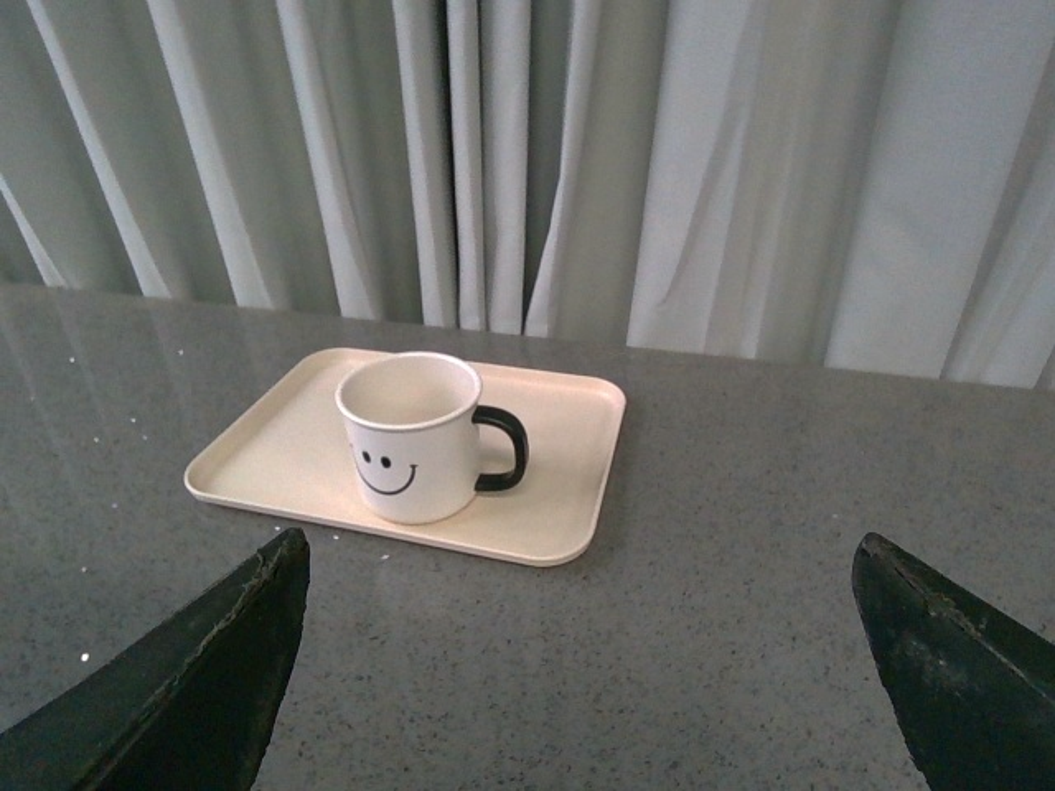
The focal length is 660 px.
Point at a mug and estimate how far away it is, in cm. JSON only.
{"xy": [416, 477], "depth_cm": 41.5}
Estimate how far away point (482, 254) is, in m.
0.654
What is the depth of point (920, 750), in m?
0.085
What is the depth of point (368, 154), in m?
0.652
